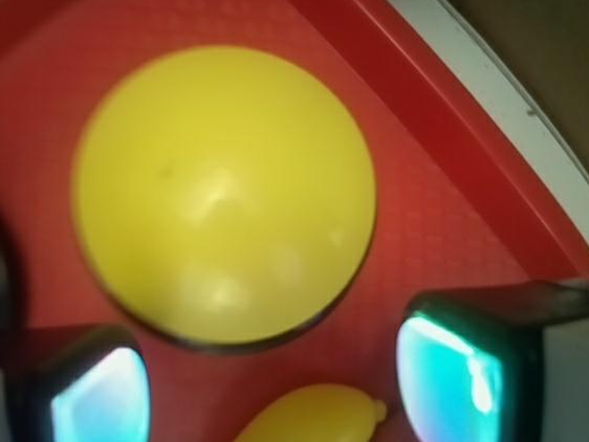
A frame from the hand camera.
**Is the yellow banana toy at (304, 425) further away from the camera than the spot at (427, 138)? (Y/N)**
N.

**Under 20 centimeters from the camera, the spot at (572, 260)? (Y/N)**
Y.

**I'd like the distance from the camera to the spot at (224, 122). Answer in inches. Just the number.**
2.9

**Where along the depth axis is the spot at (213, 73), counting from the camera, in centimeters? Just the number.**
7.6

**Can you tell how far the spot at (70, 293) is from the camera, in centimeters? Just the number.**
10.1

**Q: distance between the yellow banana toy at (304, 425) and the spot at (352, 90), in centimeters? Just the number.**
10.8

